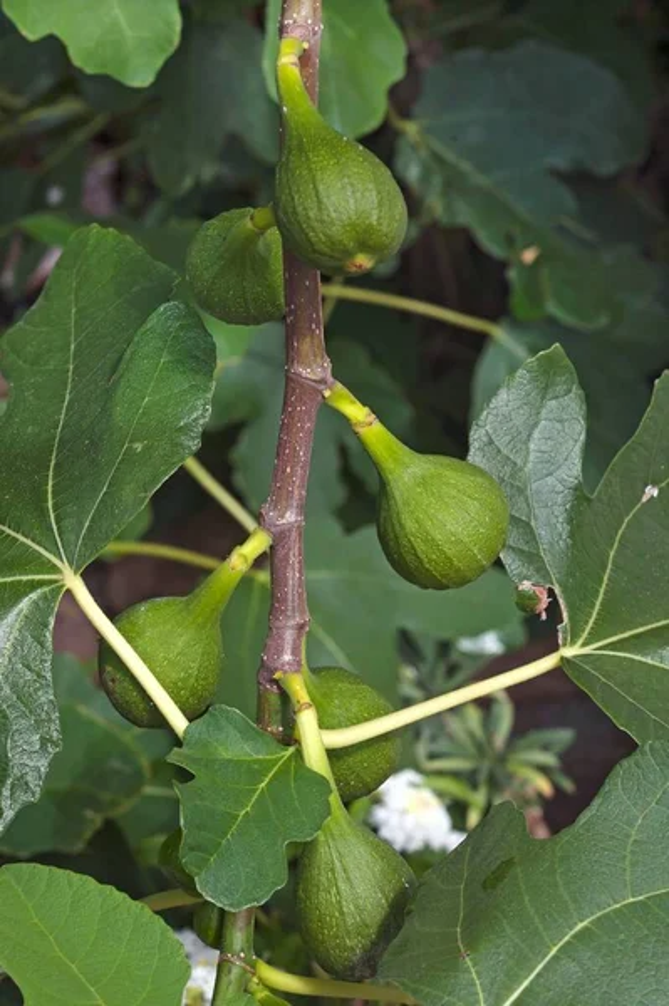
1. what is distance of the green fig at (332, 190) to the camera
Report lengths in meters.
0.562 meters.
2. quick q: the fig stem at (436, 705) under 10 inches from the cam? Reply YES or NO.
NO.
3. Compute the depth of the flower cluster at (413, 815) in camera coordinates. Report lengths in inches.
39.4 inches.
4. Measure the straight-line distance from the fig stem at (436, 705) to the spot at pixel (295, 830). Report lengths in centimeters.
6.9 centimeters.
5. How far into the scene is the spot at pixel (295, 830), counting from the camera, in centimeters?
59.9 centimeters.
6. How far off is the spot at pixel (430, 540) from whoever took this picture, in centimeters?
61.8 centimeters.
